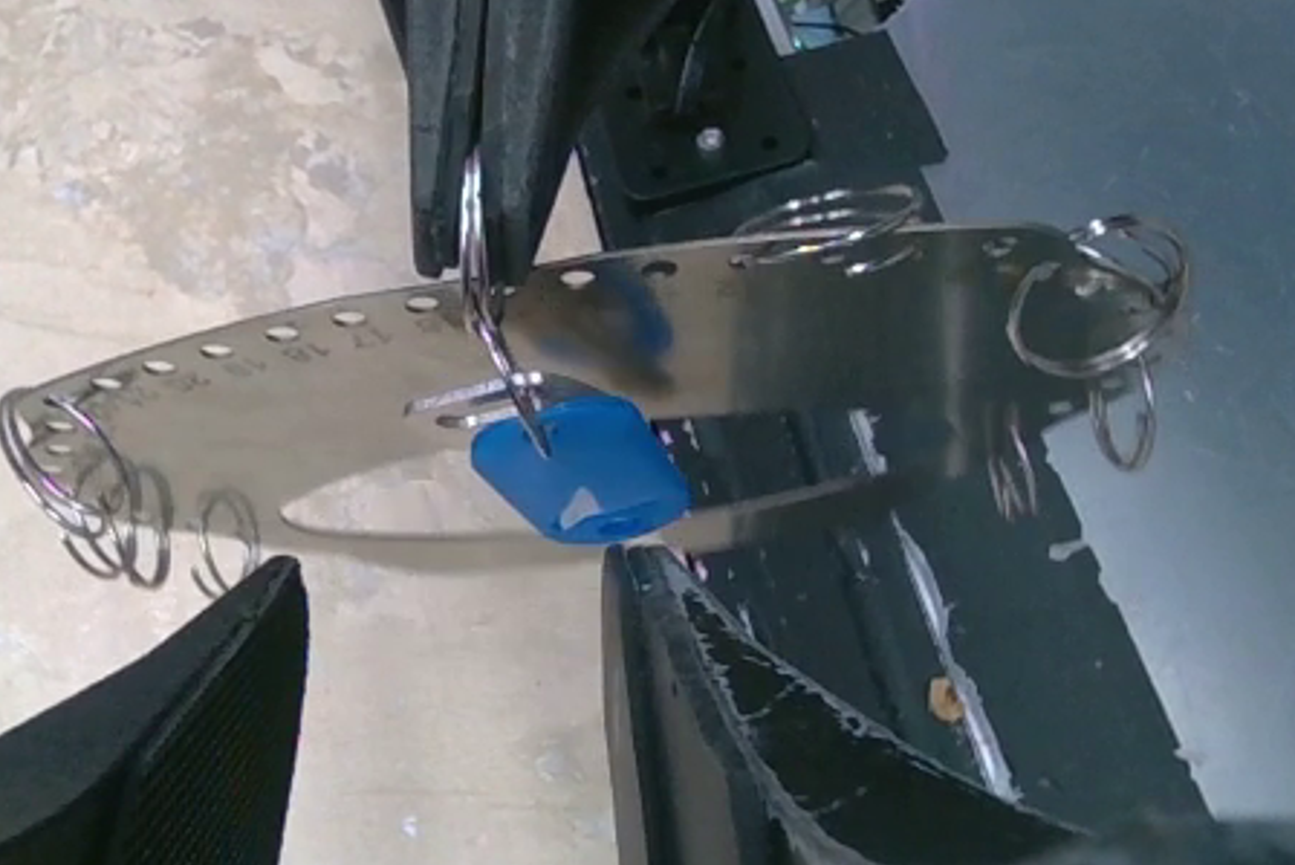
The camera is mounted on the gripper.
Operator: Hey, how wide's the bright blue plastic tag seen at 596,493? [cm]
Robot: 1.9 centimetres
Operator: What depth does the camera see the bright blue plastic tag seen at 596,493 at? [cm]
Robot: 14.8 centimetres
